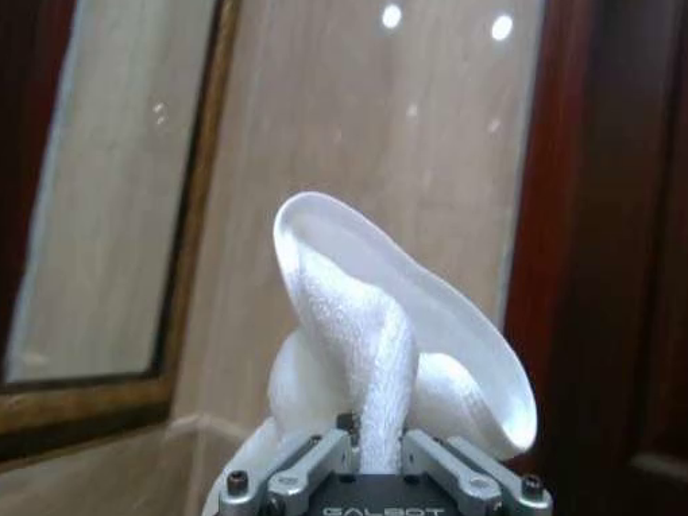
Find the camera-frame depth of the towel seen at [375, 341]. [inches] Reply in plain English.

The towel seen at [375, 341] sits 7.2 in from the camera.

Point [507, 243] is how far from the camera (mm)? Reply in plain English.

The camera sees point [507, 243] at a depth of 532 mm.

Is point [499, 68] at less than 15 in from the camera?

No

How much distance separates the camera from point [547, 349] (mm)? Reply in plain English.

The z-distance from the camera to point [547, 349] is 489 mm.

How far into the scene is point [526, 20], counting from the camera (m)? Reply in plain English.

Point [526, 20] sits 0.564 m from the camera.

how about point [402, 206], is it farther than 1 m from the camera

No

